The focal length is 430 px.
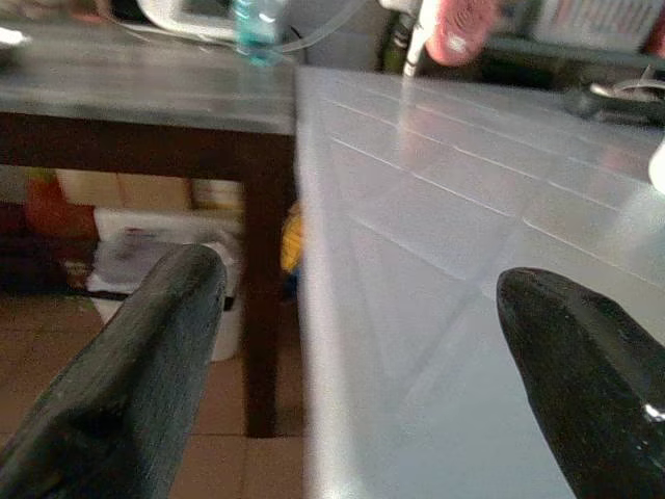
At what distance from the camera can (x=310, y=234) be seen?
28.0 centimetres

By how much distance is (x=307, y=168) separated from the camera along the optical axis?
0.37 metres

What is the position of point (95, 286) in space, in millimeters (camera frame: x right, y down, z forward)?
(-505, 78, 875)

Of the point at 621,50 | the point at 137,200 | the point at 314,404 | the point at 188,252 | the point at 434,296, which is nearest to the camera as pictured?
the point at 188,252

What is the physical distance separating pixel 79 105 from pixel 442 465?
495 millimetres

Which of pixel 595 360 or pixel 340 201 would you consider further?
pixel 340 201

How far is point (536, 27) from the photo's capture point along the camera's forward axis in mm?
746

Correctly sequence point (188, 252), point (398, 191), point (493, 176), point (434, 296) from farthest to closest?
point (493, 176) → point (398, 191) → point (434, 296) → point (188, 252)

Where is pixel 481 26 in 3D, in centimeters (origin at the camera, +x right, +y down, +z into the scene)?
(24.2, -37.2, 69.7)

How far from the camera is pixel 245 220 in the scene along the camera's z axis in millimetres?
569

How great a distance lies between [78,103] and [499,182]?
0.45 m

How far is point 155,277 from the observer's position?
81mm

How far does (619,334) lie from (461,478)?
0.10 metres

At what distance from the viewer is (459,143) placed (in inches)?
18.71

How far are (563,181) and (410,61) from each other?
44.7cm

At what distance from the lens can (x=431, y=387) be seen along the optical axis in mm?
183

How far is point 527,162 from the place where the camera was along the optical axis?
0.45 m

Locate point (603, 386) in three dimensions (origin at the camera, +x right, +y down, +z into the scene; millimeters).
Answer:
(42, 22, 66)

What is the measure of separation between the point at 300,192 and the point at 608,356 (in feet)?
0.95

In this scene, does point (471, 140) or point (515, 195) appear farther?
point (471, 140)

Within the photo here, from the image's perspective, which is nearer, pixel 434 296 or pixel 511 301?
pixel 511 301

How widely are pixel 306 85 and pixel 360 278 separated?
18.19 inches

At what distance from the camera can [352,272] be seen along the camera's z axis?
249mm
